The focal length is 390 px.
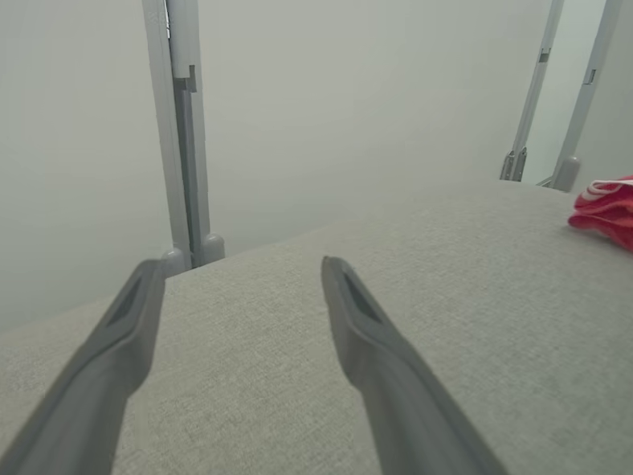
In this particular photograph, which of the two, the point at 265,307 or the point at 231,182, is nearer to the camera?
the point at 265,307

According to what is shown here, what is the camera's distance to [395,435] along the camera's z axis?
68 mm

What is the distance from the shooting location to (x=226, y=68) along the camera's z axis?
0.556 meters

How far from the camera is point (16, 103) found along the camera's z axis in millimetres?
384

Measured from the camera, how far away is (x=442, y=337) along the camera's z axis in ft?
0.858

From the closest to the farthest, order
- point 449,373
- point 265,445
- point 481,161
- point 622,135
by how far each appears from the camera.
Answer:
point 265,445 < point 449,373 < point 622,135 < point 481,161

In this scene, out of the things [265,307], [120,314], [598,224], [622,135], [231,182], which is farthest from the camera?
[622,135]

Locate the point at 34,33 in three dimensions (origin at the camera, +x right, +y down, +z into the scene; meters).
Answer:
(-0.303, -0.223, 0.377)

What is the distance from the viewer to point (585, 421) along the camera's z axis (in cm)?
21.6

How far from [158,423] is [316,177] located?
615mm

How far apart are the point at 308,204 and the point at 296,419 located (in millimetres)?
595

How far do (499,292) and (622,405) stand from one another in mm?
104

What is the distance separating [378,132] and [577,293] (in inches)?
22.19

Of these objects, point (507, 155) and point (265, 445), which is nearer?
point (265, 445)

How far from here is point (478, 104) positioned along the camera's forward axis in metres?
1.018

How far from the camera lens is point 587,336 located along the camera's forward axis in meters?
0.279

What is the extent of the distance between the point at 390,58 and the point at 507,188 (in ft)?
1.171

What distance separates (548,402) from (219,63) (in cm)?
53.4

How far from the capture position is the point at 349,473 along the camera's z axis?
0.171 meters

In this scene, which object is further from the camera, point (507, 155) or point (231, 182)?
point (507, 155)

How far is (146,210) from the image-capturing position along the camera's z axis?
1.777 ft

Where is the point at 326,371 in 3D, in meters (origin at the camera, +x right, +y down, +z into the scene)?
(0.005, 0.075, 0.222)

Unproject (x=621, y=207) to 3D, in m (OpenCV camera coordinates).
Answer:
(0.257, -0.025, 0.370)
